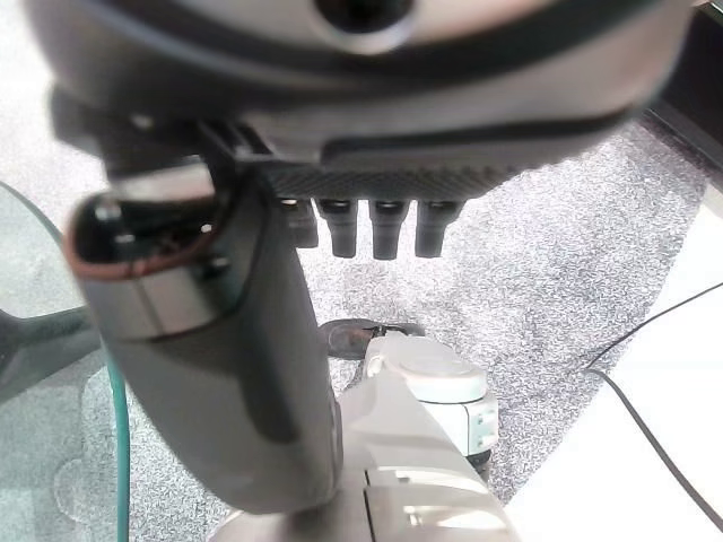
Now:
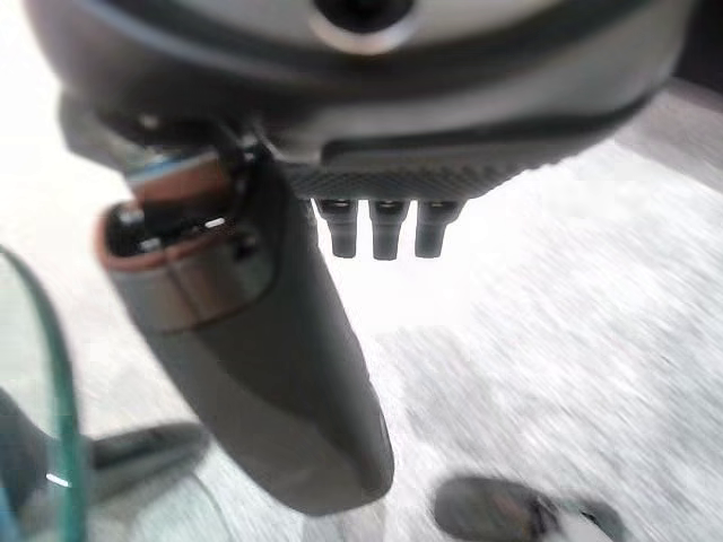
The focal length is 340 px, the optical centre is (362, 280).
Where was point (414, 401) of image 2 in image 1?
hidden
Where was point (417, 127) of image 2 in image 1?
on the gripper
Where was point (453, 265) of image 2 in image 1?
hidden
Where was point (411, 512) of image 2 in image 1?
hidden
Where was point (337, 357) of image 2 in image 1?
on the gripper
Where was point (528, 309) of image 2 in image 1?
hidden
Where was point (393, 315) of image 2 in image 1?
hidden
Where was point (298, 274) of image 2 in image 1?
on the gripper
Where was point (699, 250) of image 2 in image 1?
hidden
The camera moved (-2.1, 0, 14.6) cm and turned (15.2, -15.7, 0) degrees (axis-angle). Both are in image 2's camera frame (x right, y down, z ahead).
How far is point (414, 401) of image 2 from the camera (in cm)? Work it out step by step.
Match in image 1: hidden, so can't triangulate
Depth by eye ≈ 45.1 cm
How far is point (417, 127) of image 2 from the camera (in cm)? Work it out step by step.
Match in image 1: it moves with the camera, so can't triangulate
Depth by eye ≈ 5.2 cm
